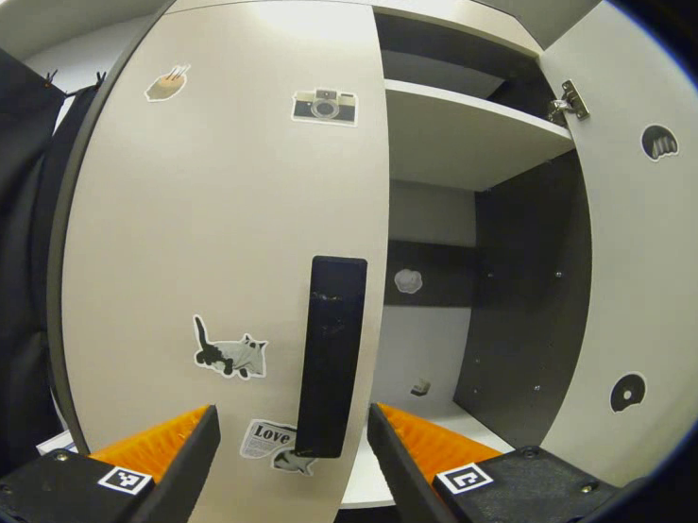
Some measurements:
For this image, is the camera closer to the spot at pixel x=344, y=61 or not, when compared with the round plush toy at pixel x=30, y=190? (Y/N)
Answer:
No round plush toy in view.
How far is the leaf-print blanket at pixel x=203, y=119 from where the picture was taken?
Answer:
No leaf-print blanket in view.
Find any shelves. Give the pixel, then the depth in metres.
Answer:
x=468, y=139, 0.33 m
